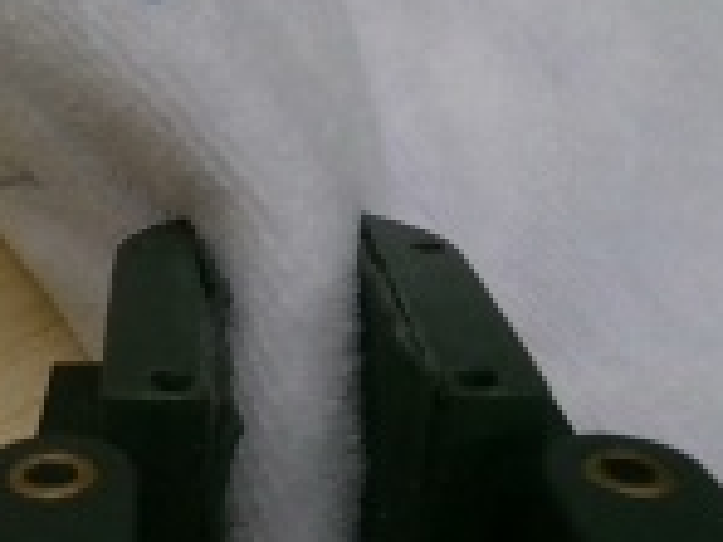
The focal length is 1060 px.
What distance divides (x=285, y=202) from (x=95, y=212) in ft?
0.06

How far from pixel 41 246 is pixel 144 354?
0.122ft

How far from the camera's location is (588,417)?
11.1cm

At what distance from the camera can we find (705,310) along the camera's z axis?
0.12 metres

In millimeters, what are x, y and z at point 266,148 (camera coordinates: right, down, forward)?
(-9, -11, 94)

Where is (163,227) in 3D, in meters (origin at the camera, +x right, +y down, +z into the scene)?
(-0.018, -0.004, 0.096)

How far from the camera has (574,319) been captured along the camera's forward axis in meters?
0.12

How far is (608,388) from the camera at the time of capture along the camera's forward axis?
114 millimetres

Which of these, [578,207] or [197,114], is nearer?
[197,114]

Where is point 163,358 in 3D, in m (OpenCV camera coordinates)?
(-0.015, 0.007, 0.078)

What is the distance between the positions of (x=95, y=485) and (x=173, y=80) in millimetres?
39

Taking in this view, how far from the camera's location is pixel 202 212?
0.308ft

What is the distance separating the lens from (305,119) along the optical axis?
0.323 ft

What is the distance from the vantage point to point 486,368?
80mm

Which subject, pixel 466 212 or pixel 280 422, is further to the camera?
pixel 466 212

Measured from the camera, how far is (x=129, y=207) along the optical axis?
98mm

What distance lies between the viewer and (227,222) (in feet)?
0.31

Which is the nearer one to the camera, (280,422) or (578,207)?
(280,422)

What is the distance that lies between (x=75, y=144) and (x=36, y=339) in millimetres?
33

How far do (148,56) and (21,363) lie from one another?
45mm
